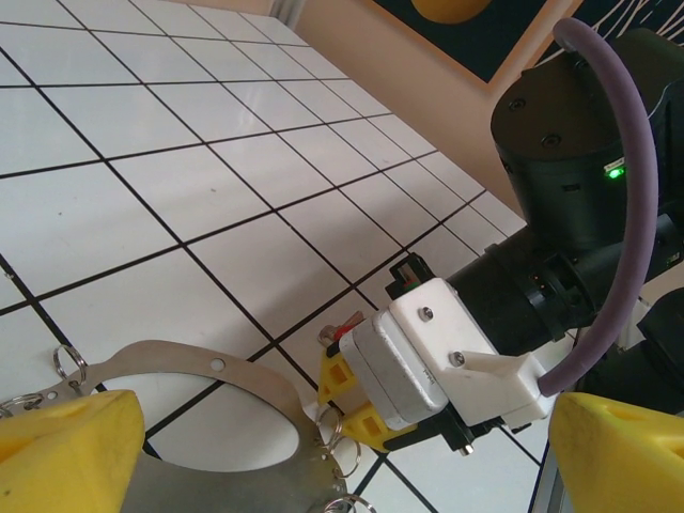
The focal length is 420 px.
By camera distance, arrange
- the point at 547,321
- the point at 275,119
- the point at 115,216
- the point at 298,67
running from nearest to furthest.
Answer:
the point at 547,321 → the point at 115,216 → the point at 275,119 → the point at 298,67

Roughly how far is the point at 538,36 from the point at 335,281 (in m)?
0.522

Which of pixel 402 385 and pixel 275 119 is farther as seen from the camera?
pixel 275 119

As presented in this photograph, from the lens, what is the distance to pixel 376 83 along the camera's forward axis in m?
0.768

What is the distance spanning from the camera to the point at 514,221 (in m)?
0.623

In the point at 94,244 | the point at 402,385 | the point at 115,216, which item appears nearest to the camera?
the point at 402,385

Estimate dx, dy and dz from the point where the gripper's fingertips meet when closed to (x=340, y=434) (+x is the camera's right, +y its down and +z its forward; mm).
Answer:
(-1, 72, 160)

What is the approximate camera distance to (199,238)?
319 mm

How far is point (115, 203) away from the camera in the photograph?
0.305 metres

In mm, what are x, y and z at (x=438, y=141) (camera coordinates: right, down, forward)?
(173, -205, 739)

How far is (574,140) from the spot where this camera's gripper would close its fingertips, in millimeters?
123

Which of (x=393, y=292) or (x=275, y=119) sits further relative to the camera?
(x=275, y=119)

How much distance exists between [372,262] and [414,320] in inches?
9.61

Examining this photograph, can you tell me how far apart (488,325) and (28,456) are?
0.606 ft

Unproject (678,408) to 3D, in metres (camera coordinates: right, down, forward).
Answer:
(0.302, 0.134, 0.373)

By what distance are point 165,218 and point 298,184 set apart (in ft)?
0.497

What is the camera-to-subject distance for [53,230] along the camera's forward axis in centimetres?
26.8

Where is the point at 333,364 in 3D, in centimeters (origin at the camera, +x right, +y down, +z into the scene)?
(-0.3, 5.9, 23.4)

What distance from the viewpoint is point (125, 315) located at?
25.1cm

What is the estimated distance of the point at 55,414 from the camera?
78mm

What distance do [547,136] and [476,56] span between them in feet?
1.964

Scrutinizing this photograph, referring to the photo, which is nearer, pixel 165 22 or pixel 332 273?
pixel 332 273

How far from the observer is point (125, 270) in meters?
0.272

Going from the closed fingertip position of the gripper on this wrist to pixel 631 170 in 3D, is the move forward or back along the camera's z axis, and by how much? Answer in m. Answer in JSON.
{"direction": "forward", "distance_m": 0.028}

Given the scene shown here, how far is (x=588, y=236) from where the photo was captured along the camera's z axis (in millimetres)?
175

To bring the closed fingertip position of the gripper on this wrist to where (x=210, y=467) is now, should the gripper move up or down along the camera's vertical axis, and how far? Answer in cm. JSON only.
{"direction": "down", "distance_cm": 7.3}
